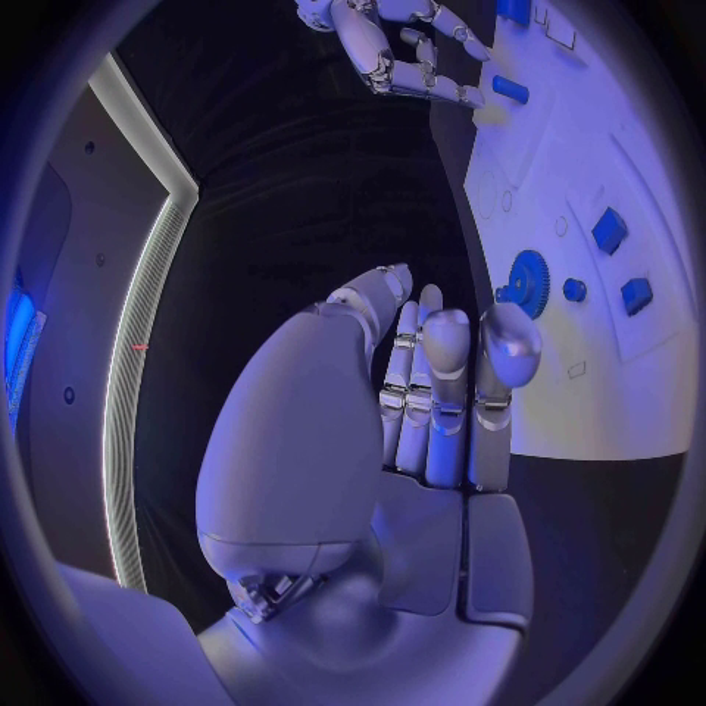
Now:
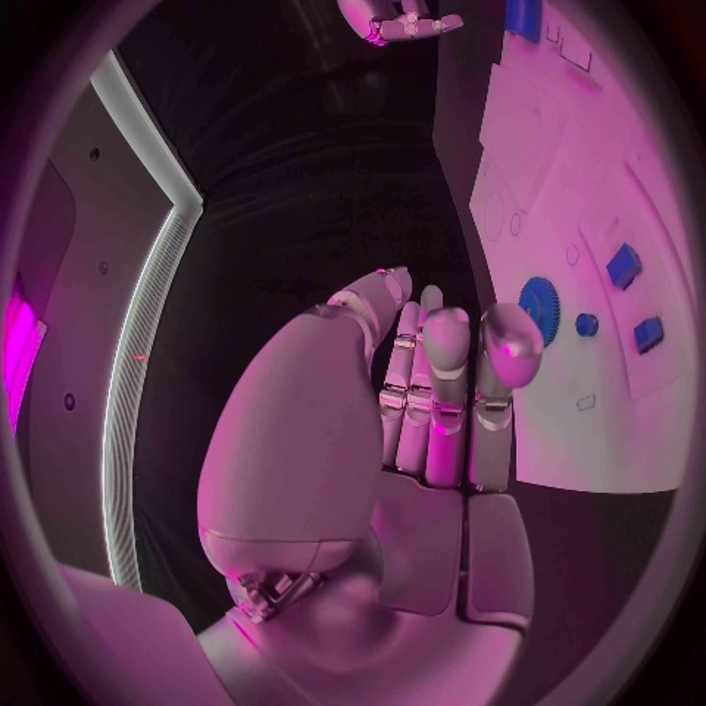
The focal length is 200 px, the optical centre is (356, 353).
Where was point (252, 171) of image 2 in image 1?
[247, 157]
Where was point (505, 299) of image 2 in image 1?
[498, 277]
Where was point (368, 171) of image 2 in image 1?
[364, 155]
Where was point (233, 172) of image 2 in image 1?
[228, 159]
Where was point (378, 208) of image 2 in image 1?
[374, 191]
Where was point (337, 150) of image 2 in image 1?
[333, 135]
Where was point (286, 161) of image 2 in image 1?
[281, 146]
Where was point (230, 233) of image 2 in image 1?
[226, 219]
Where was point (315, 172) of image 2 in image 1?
[311, 157]
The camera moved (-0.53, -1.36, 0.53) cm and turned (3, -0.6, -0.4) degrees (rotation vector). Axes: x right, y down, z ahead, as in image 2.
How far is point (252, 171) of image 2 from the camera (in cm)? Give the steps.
In image 1: (247, 157)
Lens distortion: too large to triangulate
Depth ≈ 102.8 cm
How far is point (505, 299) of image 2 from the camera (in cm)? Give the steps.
In image 1: (498, 277)
Lens distortion: too large to triangulate
Depth ≈ 22.4 cm
